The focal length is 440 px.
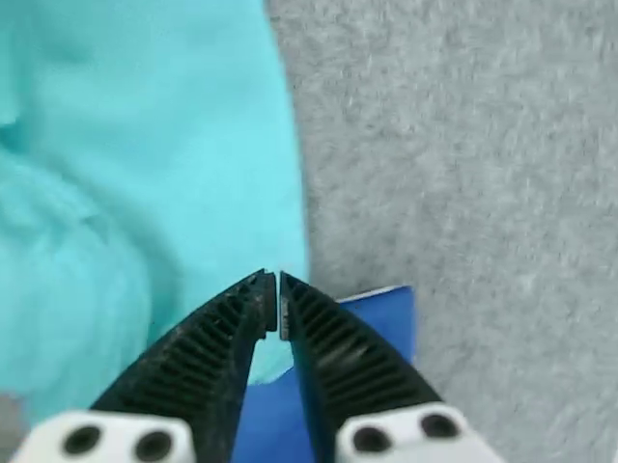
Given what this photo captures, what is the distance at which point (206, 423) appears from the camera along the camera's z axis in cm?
8.0

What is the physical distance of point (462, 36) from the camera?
0.204 meters

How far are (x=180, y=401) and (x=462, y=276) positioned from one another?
20.9cm

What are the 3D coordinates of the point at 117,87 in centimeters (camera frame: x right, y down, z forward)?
(-7.4, -5.5, 17.6)

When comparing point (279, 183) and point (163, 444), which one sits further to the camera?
point (279, 183)

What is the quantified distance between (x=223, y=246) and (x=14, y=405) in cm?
14.1

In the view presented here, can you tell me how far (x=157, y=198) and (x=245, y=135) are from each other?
0.048m

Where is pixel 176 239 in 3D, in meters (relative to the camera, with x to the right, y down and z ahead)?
(-0.059, 0.006, 0.202)

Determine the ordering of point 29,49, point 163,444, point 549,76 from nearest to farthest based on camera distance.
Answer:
1. point 163,444
2. point 29,49
3. point 549,76

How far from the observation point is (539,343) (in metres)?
0.293

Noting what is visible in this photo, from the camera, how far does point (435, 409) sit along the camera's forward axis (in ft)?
0.260

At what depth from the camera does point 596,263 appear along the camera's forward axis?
0.910 feet

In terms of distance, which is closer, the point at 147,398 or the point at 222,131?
the point at 147,398

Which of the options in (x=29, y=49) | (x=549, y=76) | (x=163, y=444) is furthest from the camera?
(x=549, y=76)

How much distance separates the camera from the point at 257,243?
212 mm

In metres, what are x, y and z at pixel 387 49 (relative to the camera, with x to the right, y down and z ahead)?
(0.038, -0.080, 0.199)

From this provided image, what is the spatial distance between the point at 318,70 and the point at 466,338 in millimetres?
189

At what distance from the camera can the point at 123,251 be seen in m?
0.196

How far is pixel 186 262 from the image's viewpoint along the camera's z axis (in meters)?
0.206

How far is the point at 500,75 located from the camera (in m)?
0.215

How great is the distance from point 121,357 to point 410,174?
0.165 m

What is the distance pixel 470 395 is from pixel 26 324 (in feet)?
0.877

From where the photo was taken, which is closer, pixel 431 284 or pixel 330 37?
pixel 330 37
